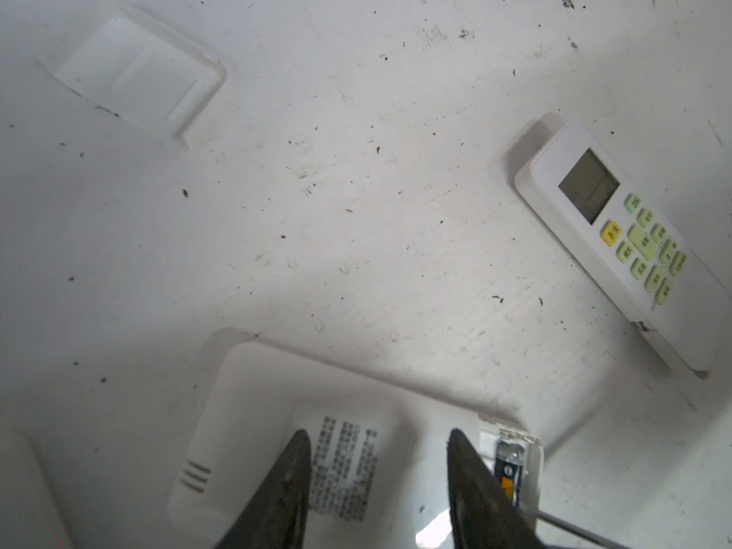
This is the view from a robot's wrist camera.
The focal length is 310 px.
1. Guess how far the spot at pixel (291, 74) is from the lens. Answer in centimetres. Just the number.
14.4
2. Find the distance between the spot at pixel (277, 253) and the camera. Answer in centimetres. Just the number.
12.6
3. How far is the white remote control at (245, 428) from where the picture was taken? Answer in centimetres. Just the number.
9.8
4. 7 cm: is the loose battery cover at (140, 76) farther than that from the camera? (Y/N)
Y.
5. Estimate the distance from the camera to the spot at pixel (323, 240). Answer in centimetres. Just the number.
13.1
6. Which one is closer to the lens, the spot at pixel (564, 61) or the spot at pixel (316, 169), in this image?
spot at pixel (316, 169)
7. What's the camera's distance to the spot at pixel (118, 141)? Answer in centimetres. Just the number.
12.1
